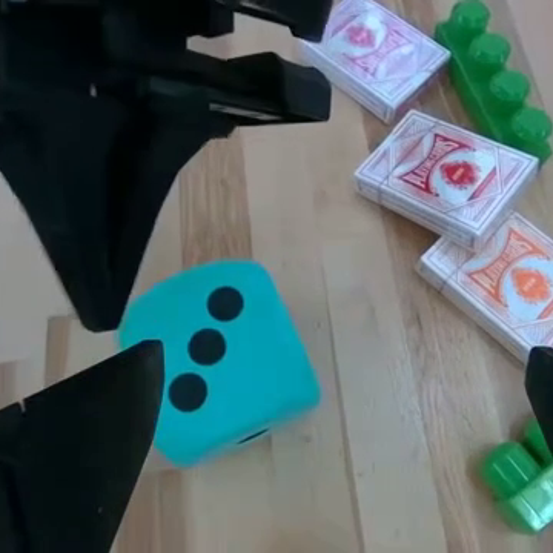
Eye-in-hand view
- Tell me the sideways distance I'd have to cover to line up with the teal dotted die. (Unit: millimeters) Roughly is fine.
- 37 mm to the left, roughly.
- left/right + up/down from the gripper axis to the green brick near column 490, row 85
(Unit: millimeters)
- Move 114 mm to the right and 60 mm up.
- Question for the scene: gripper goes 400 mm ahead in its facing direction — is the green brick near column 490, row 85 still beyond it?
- No
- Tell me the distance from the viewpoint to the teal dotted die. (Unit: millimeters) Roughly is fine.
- Maybe 221 mm.
